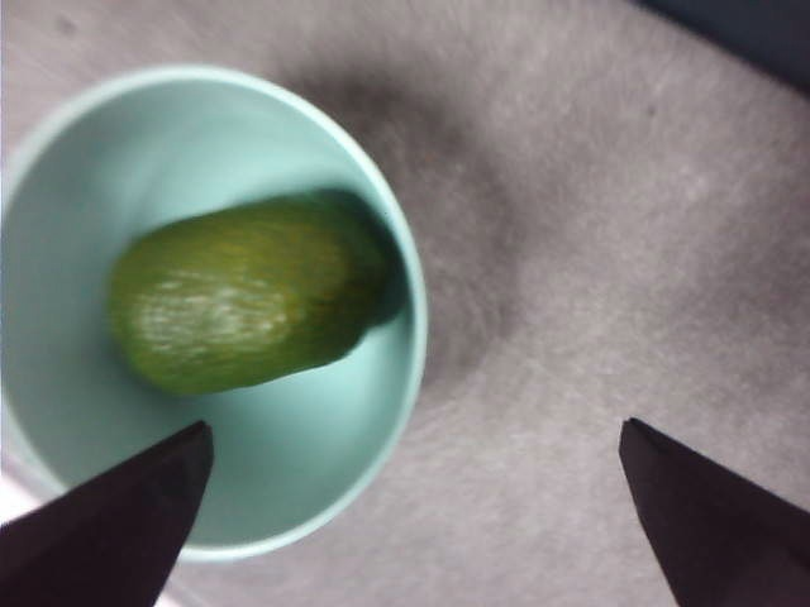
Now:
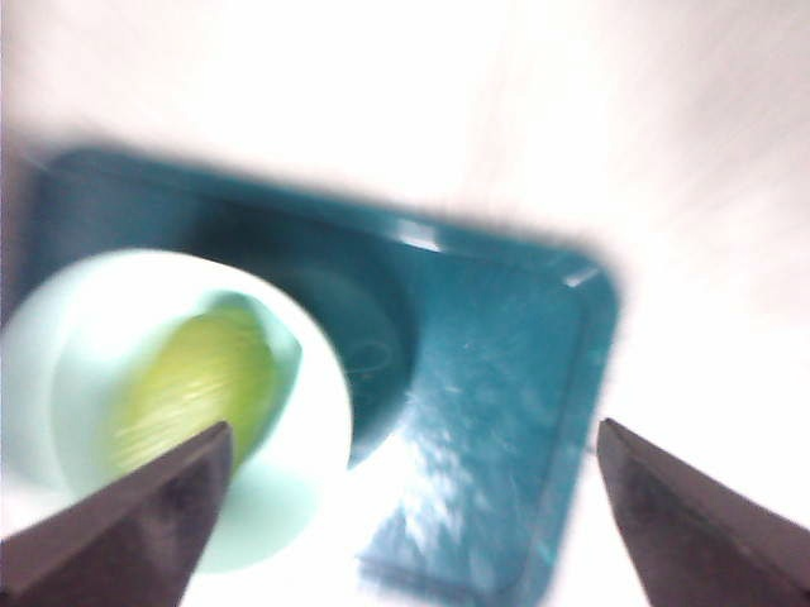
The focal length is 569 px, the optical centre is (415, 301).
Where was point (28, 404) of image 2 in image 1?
out of view
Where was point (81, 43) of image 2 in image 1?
out of view
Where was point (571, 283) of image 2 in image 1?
out of view
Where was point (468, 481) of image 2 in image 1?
out of view
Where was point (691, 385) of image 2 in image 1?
out of view
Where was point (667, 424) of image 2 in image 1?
out of view
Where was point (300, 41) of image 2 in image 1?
out of view
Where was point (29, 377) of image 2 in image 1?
out of view
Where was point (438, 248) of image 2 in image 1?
out of view
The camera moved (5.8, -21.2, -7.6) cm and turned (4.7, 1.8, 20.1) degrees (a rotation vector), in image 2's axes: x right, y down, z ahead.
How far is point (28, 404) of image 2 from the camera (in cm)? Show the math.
Match in image 1: out of view, so can't triangulate
Depth by eye ≈ 25.4 cm
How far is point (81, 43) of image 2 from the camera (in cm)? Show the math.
Match in image 1: out of view, so can't triangulate
Depth by eye ≈ 23.8 cm
